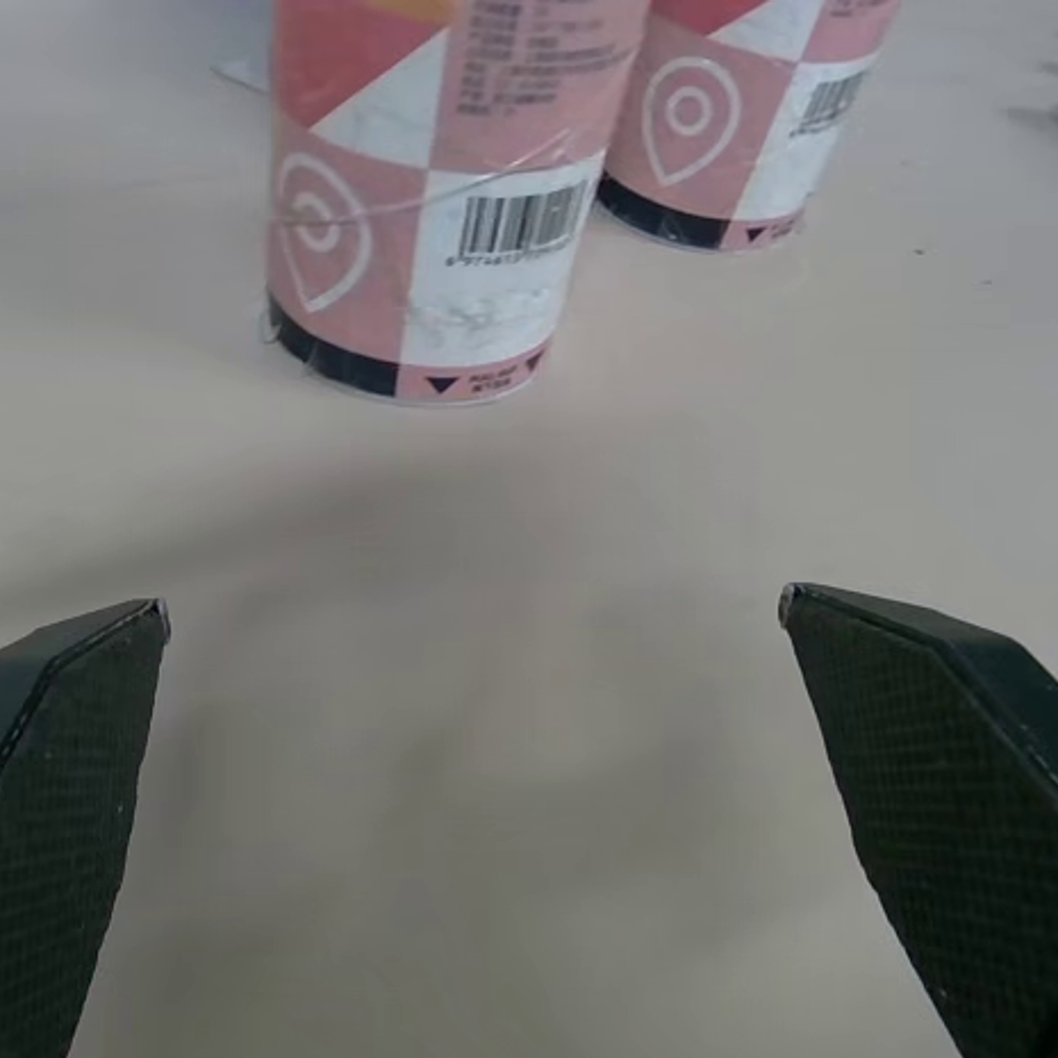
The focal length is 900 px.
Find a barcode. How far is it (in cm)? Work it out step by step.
Location: (501, 226)
Endpoints: (519, 196), (527, 257)
Apparent size = sqrt((527 - 519)^2 + (257 - 196)^2) = 62 px
Physical size: about 1.1 cm
Distance = focal length * physical size / apparent size = 900 * 1.1 / 62 = 16.0 cm
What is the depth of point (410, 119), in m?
0.142
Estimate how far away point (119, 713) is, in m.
0.088
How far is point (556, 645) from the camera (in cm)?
13.8
